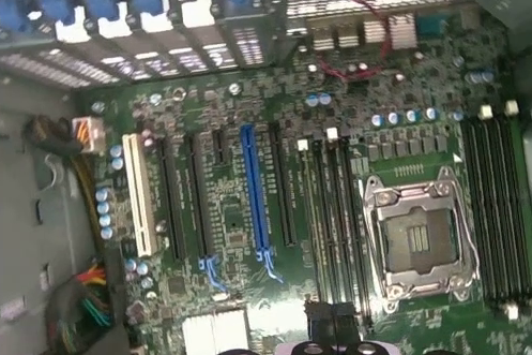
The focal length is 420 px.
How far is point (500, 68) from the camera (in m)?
0.328
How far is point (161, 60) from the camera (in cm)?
26.9
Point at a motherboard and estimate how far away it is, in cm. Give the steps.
Location: (264, 192)
Endpoints: (125, 256), (526, 192)
Size in pixels = √((526 - 125)² + (256 - 192)²) = 406 px
Real size ≈ 30.9 cm
Depth = focal length · real size / size in pixels = 420 · 30.9 / 406 = 32.0 cm
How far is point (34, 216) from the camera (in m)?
0.249
